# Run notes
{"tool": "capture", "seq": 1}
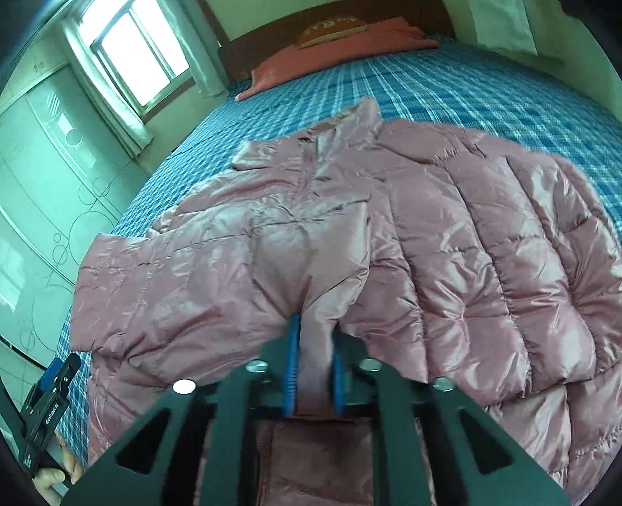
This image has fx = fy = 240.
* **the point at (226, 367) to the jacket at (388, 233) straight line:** 122 mm
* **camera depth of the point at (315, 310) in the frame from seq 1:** 105 mm
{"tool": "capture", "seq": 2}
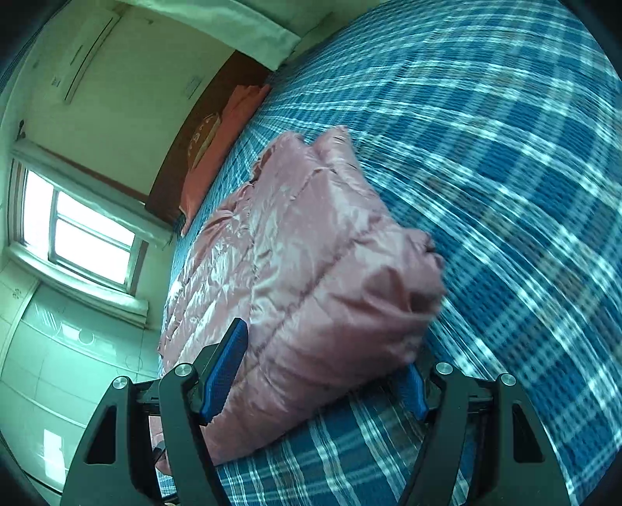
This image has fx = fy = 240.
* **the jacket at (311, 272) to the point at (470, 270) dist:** 68 mm
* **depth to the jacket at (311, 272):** 94 mm
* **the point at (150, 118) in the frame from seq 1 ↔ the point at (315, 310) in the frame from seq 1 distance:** 2309 mm
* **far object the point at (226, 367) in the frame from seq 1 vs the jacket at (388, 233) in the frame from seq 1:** The jacket at (388, 233) in the frame from seq 1
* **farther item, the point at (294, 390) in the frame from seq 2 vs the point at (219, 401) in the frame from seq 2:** The point at (294, 390) in the frame from seq 2
